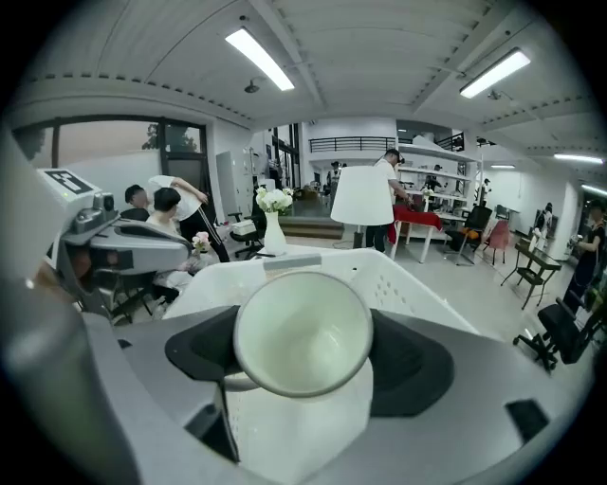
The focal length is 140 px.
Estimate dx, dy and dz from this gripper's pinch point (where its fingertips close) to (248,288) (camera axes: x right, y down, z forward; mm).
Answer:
(-71, 16, 85)

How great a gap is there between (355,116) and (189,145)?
3.457 meters

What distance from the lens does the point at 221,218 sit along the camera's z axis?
278.4 centimetres

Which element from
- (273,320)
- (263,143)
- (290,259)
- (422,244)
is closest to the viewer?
(273,320)

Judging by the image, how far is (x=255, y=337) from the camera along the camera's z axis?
2.76 inches

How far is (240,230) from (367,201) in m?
1.939

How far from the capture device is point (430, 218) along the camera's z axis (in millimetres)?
1540

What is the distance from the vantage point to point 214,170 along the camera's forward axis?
242.8 centimetres

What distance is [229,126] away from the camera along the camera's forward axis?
247.7 centimetres

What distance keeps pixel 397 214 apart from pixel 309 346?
2.079 meters

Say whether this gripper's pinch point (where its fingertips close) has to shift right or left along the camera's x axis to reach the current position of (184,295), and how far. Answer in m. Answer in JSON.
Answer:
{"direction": "left", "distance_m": 0.124}

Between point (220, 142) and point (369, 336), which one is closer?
point (369, 336)

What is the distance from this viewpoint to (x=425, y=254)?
1.708 m

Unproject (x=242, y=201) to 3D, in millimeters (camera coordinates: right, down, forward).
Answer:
(-1222, -779, 2680)

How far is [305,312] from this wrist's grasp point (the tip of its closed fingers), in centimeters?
2.4

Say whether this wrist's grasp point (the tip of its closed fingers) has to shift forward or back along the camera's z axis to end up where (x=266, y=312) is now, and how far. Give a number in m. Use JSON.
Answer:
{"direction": "back", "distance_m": 0.025}

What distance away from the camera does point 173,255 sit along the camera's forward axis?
117mm

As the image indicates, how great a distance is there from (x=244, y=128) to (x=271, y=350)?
4269 millimetres

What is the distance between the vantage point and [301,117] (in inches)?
105.14

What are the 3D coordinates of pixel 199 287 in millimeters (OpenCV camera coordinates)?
(-129, 59, 150)

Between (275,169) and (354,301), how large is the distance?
4.347 meters

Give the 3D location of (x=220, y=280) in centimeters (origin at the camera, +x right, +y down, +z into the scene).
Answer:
(-11.5, 5.6, 17.9)

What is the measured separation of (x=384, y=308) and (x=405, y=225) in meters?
2.762

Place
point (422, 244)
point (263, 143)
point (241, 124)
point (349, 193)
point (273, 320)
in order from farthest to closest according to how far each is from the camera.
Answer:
point (263, 143)
point (241, 124)
point (422, 244)
point (349, 193)
point (273, 320)

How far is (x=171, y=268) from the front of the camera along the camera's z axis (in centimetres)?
11.9

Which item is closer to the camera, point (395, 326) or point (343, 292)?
point (395, 326)
